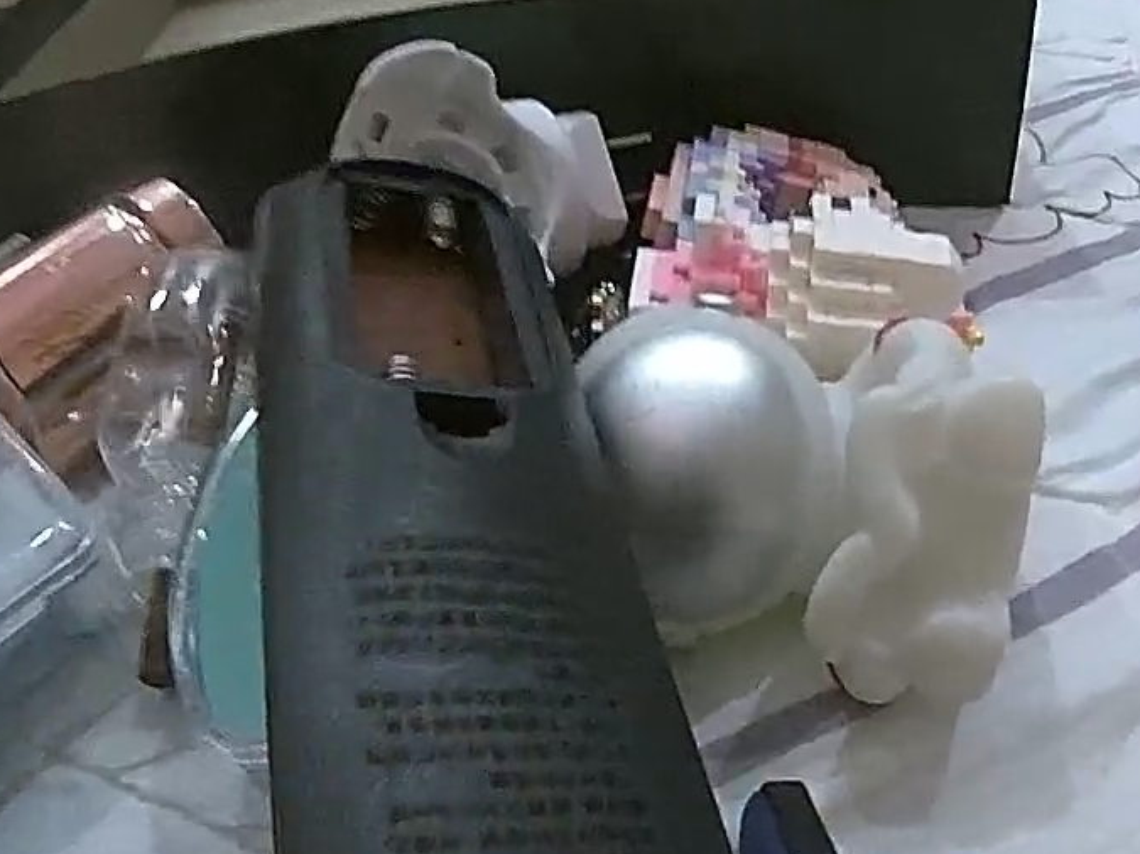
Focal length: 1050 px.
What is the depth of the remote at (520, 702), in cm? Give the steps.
Physical size ~ 4.2 cm
Opposite edges: (265, 735), (676, 682)
Apparent size = sqrt((676 - 265)**2 + (735 - 682)**2) = 414 px
Distance = focal length * physical size / apparent size = 1050 * 4.2 / 414 = 10.7 cm
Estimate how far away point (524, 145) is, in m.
0.186
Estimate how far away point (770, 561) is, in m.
0.140
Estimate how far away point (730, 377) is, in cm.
13.7
